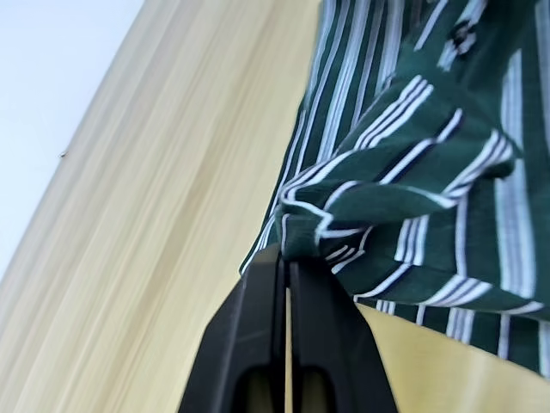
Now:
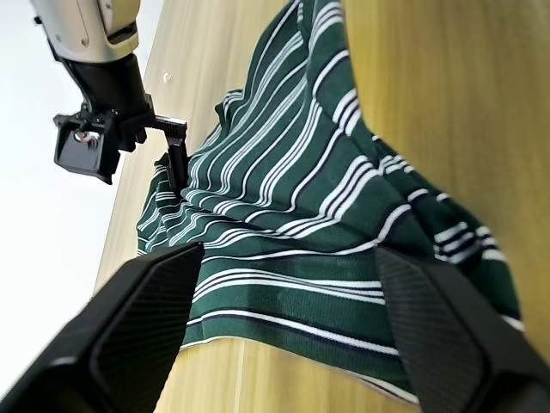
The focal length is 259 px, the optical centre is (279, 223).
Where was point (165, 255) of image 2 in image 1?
on the gripper
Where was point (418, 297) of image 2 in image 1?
on the gripper
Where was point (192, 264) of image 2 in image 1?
on the gripper
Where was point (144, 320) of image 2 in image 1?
on the gripper
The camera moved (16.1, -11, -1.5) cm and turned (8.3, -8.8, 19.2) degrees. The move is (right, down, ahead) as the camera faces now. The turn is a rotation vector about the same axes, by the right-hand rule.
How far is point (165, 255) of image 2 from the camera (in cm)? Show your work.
Same point in image 1: it moves with the camera, so can't triangulate
Depth ≈ 7.5 cm
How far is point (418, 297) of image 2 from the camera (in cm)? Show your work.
Same point in image 1: it moves with the camera, so can't triangulate
Depth ≈ 6.8 cm
